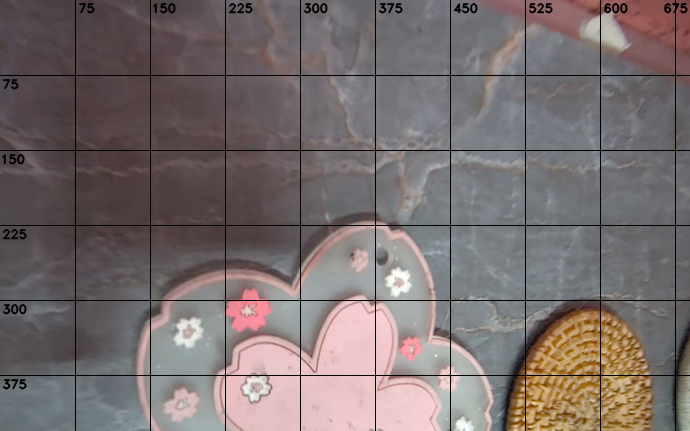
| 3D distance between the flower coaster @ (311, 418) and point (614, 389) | 17.9 cm |
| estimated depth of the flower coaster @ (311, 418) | 13.5 cm |
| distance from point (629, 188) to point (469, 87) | 12.1 cm |
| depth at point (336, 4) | 14.8 cm |
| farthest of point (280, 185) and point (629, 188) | Point (629, 188) |
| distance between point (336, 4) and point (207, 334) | 12.6 cm |
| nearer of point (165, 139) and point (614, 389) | Point (165, 139) |
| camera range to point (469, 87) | 17.9 cm |
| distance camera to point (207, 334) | 11.9 cm |
